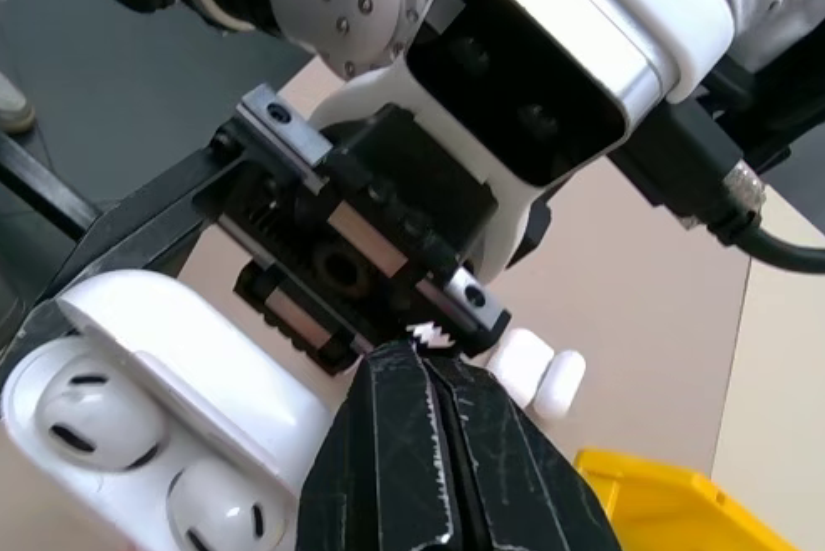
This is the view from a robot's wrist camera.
**Question:** The earbud at x=102, y=422 less wide than 4.3 centimeters?
**Answer:** Yes

